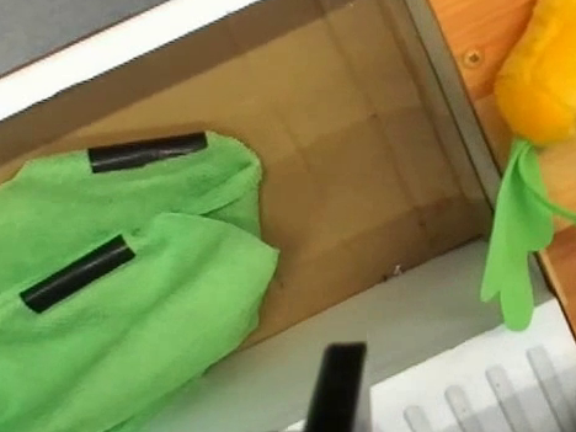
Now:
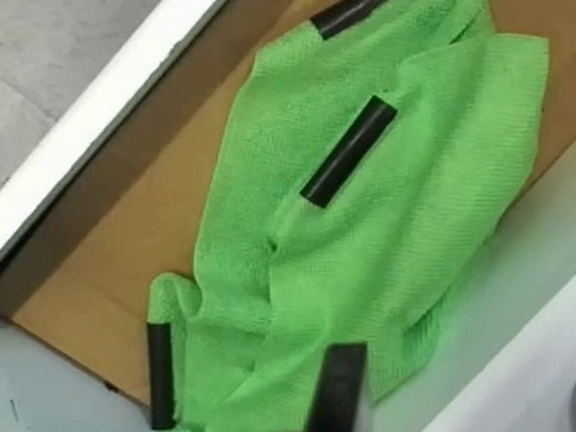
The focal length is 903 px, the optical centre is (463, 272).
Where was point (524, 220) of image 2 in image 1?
[226, 378]
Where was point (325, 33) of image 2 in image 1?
[95, 168]
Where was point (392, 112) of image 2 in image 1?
[130, 255]
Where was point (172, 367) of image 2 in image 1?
out of view
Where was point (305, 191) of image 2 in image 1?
[25, 294]
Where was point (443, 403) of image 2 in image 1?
out of view
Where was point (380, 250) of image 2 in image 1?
[77, 366]
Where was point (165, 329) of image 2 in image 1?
out of view
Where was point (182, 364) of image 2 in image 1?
out of view
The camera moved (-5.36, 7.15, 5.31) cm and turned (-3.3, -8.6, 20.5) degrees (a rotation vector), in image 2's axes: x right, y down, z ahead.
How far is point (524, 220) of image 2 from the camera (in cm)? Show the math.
Match in image 1: (226, 378)
Lens distortion: small
Corrected for the turn = (226, 378) rotated by (3.3, 8.6, -20.5) degrees = (406, 375)
Parallax in y = 375 - 220 = 155 px
Pixels from centre = 375 - 272 = 103 px
Depth = (focal length · move down - pixels from centre · move ahead) / parallax = (903 · 7.15 - 103 · 5.31) / 155 = (6456.45 - 546.93) / 155 = 5909.52 / 155 = 38.1 cm
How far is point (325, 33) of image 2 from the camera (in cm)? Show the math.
Match in image 1: (95, 168)
Lens distortion: small
Corrected for the turn = (95, 168) rotated by (3.3, 8.6, -20.5) degrees = (220, 229)
Parallax in y = 229 - 33 = 196 px
Pixels from centre = 229 - 272 = -43 px
Depth = (focal length · move down - pixels from centre · move ahead) / parallax = (903 · 7.15 - (-43) · 5.31) / 196 = (6456.45 - (-228.33)) / 196 = 6684.78 / 196 = 34.1 cm
